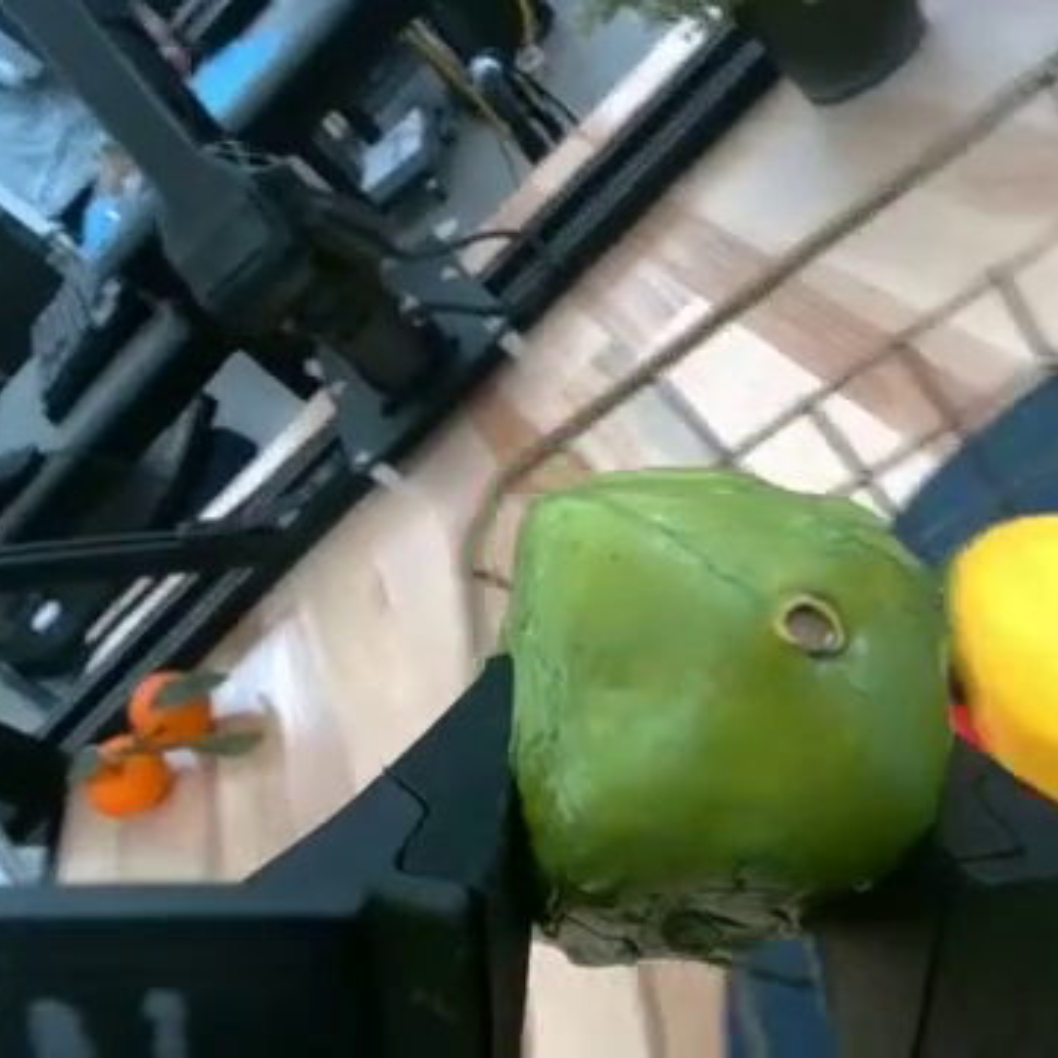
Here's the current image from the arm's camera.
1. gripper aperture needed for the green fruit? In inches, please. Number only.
1.3
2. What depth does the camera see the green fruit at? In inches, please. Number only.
2.7
